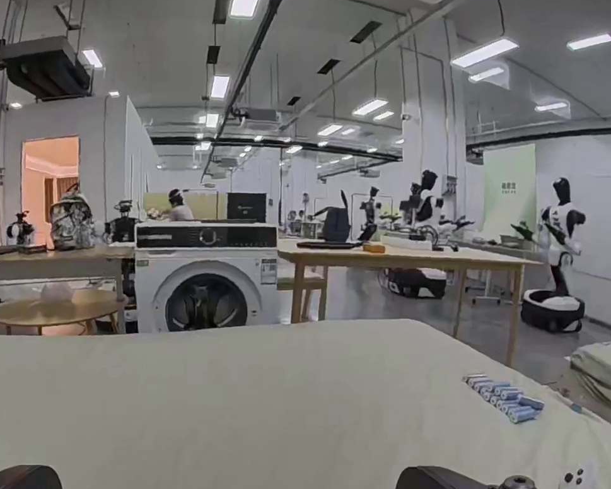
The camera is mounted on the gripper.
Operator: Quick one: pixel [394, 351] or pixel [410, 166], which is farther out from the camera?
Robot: pixel [410, 166]
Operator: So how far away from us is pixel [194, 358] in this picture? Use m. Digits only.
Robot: 0.75
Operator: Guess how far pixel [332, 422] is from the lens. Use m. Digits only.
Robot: 0.53
